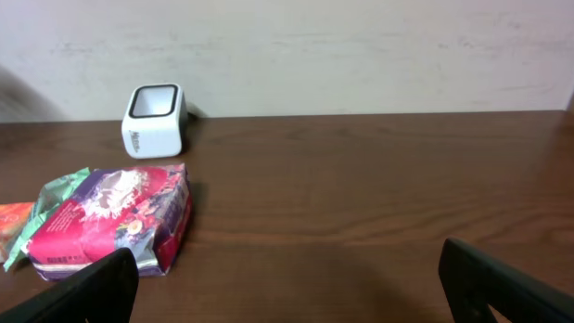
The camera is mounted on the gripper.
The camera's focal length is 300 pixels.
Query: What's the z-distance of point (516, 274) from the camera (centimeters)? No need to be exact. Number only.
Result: 7
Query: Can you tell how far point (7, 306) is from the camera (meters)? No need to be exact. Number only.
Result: 0.26
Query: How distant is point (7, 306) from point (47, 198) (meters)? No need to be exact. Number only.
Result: 0.11
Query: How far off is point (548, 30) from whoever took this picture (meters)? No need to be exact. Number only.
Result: 0.52
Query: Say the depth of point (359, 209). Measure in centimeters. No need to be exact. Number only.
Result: 36
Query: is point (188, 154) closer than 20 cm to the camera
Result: no
